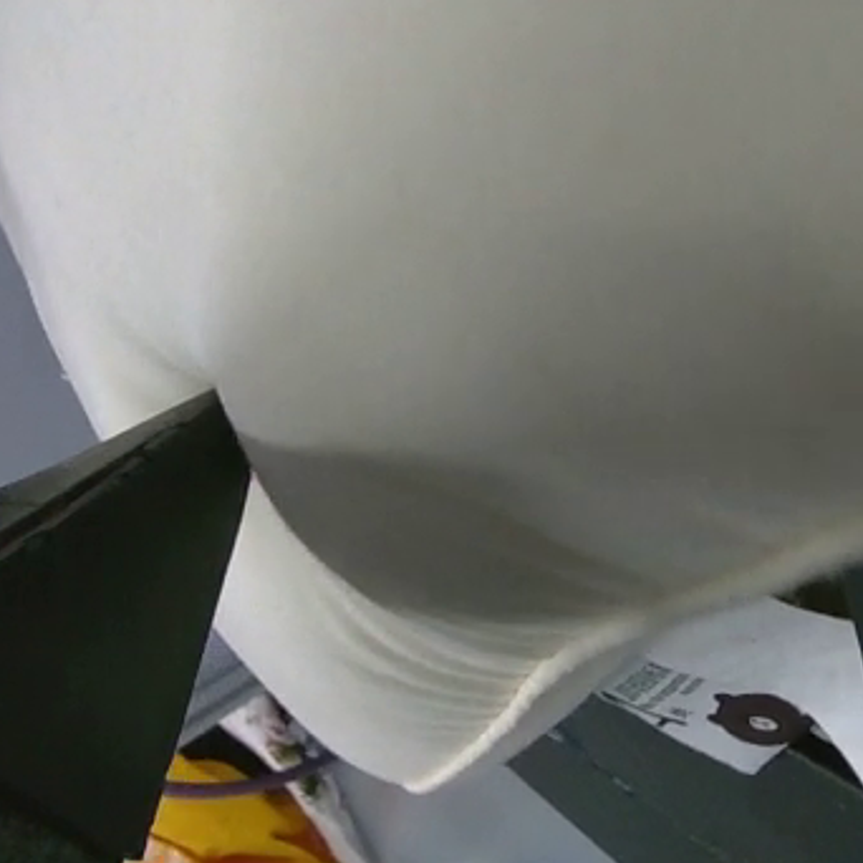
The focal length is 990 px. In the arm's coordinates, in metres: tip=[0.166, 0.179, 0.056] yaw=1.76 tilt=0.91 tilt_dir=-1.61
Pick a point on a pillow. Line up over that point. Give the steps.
Pillow: at (624, 66)
Where the gripper would land: (533, 408)
Gap right in the picture ≈ 0.025 m
Gap up in the picture ≈ 0.068 m
Picture right, in the arm's axes = (cos(yaw), sin(yaw)) = (cos(1.76), sin(1.76)) = (-0.188, 0.982)
Picture up, in the arm's axes = (-sin(yaw), cos(yaw)) = (-0.982, -0.188)
Move = gap right × picture right + gap up × picture up = 0.025 × (-0.188, 0.982) + 0.068 × (-0.982, -0.188) = (-0.071, 0.012) m
Goal = tip + move = (0.166, 0.179) + (-0.071, 0.012) = (0.095, 0.191) m
Length of the move = √((-0.071)² + 0.012²) = 0.072 m
Lined up to begin with (within 0.02 m)? 0.072 ≥ 0.02, so no
